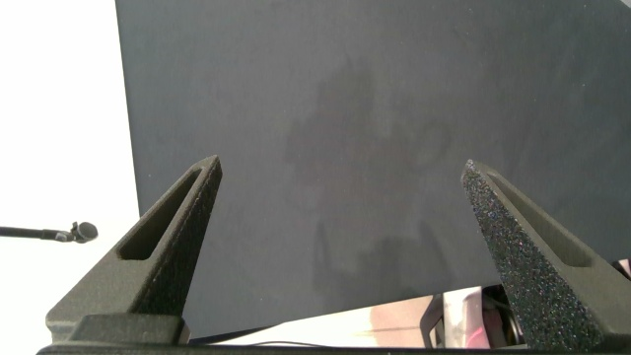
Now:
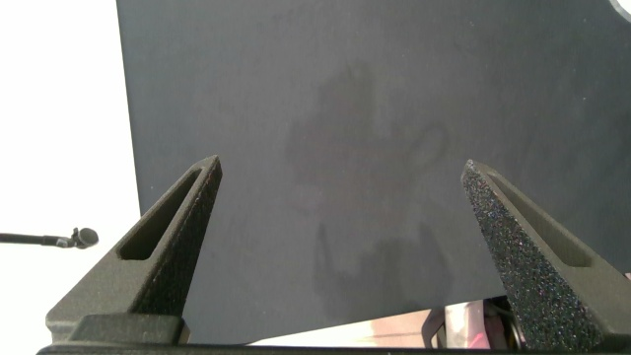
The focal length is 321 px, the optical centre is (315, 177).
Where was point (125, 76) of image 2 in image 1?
[123, 65]
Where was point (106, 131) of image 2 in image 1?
[104, 120]
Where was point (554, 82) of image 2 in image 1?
[553, 68]
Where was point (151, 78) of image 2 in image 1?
[149, 66]
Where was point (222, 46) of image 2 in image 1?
[220, 34]
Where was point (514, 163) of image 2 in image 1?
[512, 150]
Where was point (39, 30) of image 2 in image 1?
[36, 18]
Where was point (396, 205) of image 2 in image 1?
[394, 192]
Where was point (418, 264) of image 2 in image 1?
[416, 251]
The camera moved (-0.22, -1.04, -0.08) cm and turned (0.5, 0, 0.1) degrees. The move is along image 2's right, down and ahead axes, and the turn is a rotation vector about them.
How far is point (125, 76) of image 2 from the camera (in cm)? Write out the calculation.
Same point in image 1: (123, 65)
Lens distortion: small
Without the rotation = (123, 65) rotated by (-0.5, 0, -0.1) degrees = (123, 68)
Shift in y = 68 - 76 = -8 px, too small to triangulate
Depth by eye ~ 41.3 cm
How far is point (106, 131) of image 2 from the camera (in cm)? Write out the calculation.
Same point in image 1: (104, 120)
Lens distortion: small
Without the rotation = (104, 120) rotated by (-0.5, 0, -0.1) degrees = (104, 123)
Shift in y = 123 - 131 = -8 px, too small to triangulate
Depth by eye ~ 40.7 cm
